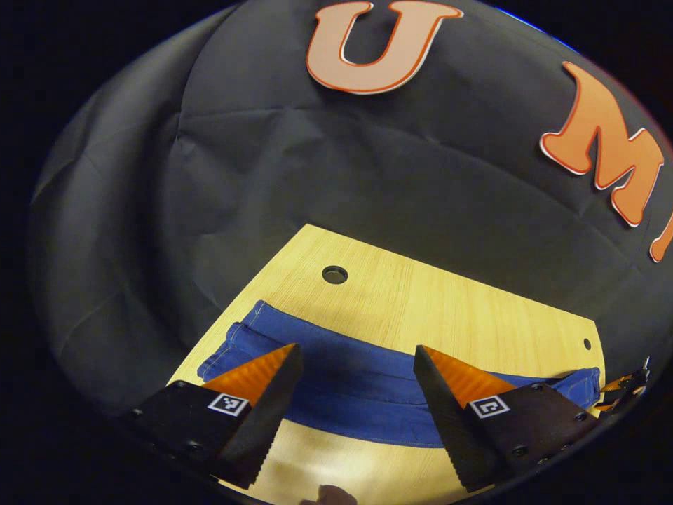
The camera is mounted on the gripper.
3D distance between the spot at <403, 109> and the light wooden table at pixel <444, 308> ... 46.4 cm
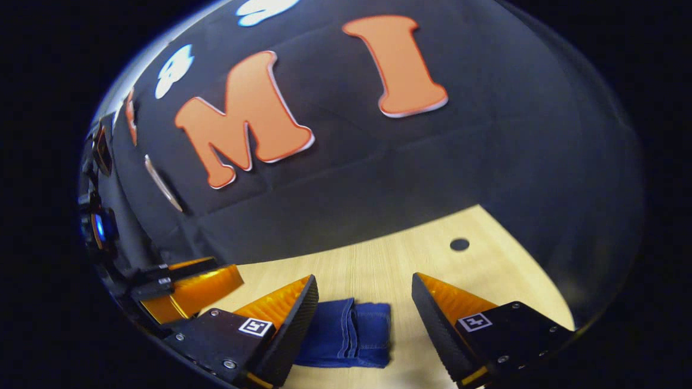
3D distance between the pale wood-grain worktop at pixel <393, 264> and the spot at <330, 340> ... 27.4 cm
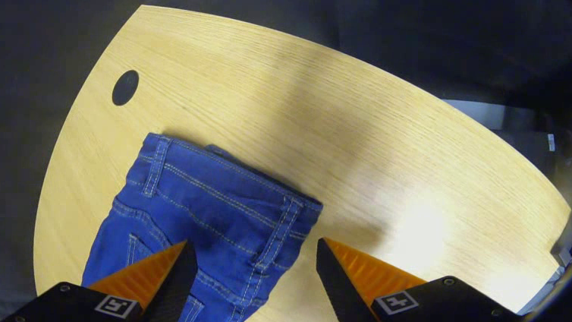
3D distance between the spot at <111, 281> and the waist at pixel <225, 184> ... 12.0 cm
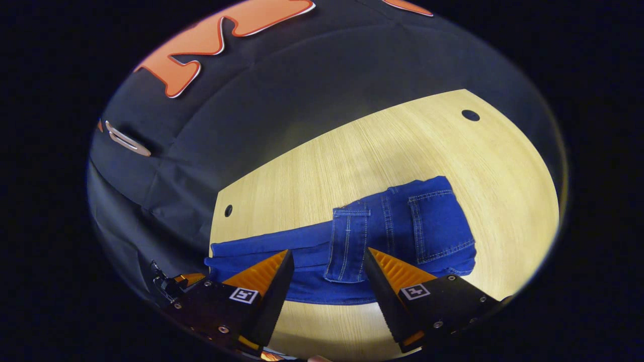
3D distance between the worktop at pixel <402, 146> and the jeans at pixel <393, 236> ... 22.2 cm
